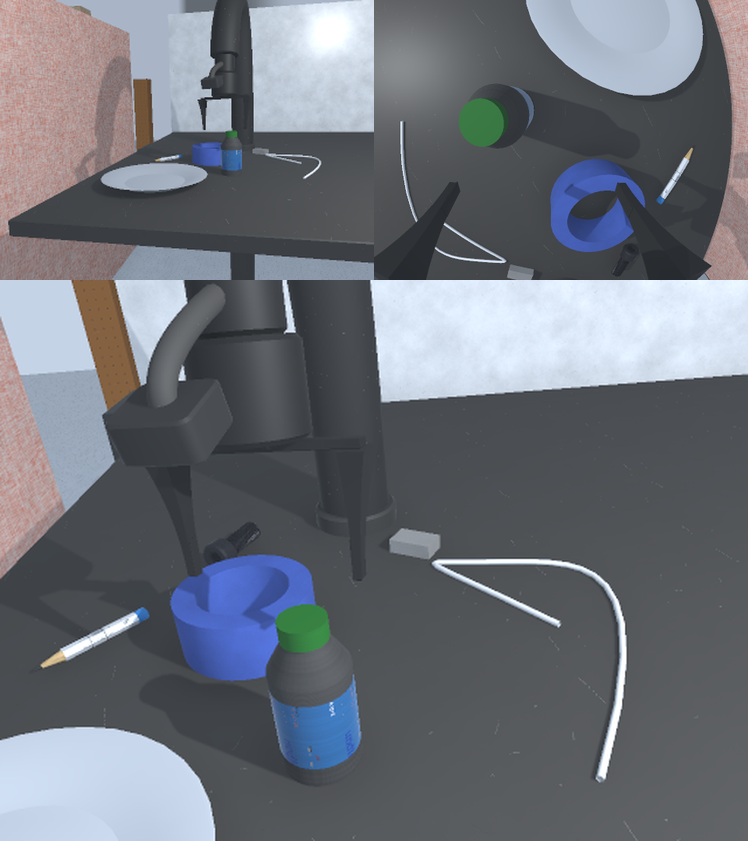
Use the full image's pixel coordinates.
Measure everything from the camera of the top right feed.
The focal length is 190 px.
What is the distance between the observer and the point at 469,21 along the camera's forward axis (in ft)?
0.58

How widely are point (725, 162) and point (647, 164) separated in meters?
0.19

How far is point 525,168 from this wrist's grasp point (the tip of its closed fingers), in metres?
0.11

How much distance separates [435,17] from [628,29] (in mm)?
250

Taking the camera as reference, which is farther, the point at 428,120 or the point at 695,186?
the point at 695,186

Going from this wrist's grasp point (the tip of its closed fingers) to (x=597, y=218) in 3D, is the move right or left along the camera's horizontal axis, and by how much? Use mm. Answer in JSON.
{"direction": "right", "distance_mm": 71}

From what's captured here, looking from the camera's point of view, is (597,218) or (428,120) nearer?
(428,120)

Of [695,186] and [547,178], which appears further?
[695,186]

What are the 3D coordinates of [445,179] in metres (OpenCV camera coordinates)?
(-0.163, 0.057, 0.224)

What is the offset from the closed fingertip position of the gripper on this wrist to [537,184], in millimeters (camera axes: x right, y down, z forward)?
(-14, 25, 115)

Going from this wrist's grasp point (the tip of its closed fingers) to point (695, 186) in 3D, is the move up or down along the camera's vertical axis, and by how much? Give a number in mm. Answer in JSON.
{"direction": "down", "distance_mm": 46}

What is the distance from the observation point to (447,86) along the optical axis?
0.20 meters

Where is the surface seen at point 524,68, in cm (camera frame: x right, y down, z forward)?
(-4.0, -8.1, 19.8)

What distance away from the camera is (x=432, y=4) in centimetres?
16.3

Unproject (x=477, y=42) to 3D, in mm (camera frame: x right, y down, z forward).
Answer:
(-96, -118, 185)

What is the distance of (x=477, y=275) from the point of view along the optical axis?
27.7 cm

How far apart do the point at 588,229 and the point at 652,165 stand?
0.12m

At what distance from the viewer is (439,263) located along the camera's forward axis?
10.60 inches

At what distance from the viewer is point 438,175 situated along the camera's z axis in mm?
222

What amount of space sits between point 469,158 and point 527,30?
17.4cm

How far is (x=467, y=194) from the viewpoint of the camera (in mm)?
231

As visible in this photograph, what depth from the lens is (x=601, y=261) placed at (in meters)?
0.28

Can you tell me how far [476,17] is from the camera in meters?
0.18

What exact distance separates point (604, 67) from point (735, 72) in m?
0.49

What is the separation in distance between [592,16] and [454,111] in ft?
0.67
